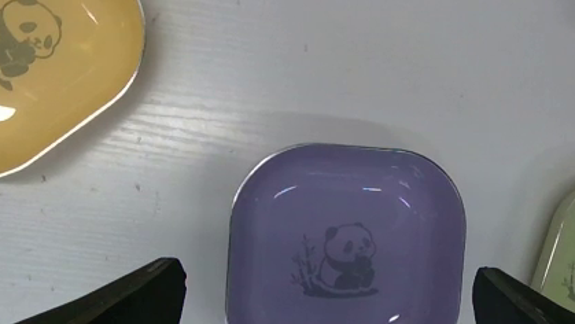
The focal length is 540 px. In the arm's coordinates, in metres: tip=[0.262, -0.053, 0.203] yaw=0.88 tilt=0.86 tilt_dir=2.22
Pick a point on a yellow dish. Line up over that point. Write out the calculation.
Yellow dish: pixel (25, 40)
Where the gripper would land: (259, 224)
Error right in the picture ≈ -0.128 m
Error up in the picture ≈ 0.102 m
Picture right, in the arm's axes = (cos(yaw), sin(yaw)) = (cos(0.88), sin(0.88)) = (0.637, 0.771)
Picture up, in the arm's axes = (-sin(yaw), cos(yaw)) = (-0.771, 0.637)
Move = error right × picture right + error up × picture up = -0.128 × (0.637, 0.771) + 0.102 × (-0.771, 0.637) = (-0.160, -0.034) m
Target = tip + move = (0.262, -0.053) + (-0.160, -0.034) = (0.102, -0.087) m
Distance to move = √((-0.160)² + (-0.034)²) = 0.164 m
Already lined up (within 0.02 m)? 0.164 ≥ 0.02, so no
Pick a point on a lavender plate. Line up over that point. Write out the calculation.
Lavender plate: pixel (345, 250)
Where the gripper would land: (259, 224)
Error right in the picture ≈ 0.055 m
Error up in the picture ≈ -0.018 m
Picture right, in the arm's axes = (cos(yaw), sin(yaw)) = (cos(0.88), sin(0.88)) = (0.637, 0.771)
Picture up, in the arm's axes = (-sin(yaw), cos(yaw)) = (-0.771, 0.637)
Move = error right × picture right + error up × picture up = 0.055 × (0.637, 0.771) + (-0.018) × (-0.771, 0.637) = (0.049, 0.031) m
Target = tip + move = (0.262, -0.053) + (0.049, 0.031) = (0.311, -0.022) m
Distance to move = √(0.049² + 0.031²) = 0.058 m
Already lined up (within 0.02 m)? 0.058 ≥ 0.02, so no
